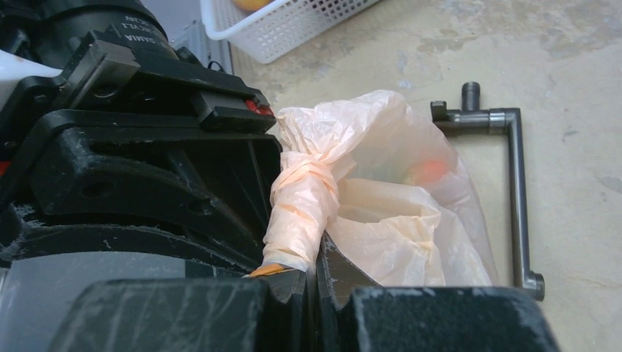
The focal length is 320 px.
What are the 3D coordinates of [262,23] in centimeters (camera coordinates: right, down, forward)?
(-7.8, -22.4, 45.2)

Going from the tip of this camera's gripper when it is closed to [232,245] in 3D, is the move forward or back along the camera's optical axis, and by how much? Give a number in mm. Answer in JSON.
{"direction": "back", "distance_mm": 22}

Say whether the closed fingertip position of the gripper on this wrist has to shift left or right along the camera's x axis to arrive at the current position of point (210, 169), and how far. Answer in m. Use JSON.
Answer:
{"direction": "left", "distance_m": 0.043}

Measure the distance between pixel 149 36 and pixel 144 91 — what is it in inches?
1.45

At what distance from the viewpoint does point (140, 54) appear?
9.6 centimetres

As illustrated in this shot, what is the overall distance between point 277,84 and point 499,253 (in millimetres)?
391

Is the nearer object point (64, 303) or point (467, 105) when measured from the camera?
point (467, 105)

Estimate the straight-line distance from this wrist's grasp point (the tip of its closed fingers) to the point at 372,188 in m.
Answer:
0.048

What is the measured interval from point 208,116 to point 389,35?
1.390ft

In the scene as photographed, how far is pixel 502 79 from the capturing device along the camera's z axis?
37.3 centimetres

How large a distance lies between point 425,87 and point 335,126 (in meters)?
0.309

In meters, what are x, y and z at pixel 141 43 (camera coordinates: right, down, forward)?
(-0.064, -0.050, 0.116)

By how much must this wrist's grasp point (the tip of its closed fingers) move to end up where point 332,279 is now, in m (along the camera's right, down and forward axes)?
(0.006, 0.000, -0.066)

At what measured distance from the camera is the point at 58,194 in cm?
7.9

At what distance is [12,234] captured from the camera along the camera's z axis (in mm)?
88

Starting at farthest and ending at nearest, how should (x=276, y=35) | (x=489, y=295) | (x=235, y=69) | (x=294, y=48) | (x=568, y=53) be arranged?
1. (x=235, y=69)
2. (x=294, y=48)
3. (x=276, y=35)
4. (x=568, y=53)
5. (x=489, y=295)

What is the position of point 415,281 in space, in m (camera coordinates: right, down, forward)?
(0.050, 0.051, 0.161)

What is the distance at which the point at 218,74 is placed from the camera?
13.1cm

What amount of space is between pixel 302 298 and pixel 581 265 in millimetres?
317

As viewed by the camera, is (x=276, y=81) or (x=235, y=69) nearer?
(x=276, y=81)

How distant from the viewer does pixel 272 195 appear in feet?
0.444

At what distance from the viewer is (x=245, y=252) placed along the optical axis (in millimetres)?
130

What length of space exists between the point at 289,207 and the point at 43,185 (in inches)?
2.83

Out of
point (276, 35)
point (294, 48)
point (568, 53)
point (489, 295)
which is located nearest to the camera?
point (489, 295)

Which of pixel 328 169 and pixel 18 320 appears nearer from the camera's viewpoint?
pixel 328 169

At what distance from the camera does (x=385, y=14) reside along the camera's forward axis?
0.487m

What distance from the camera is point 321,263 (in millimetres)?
96
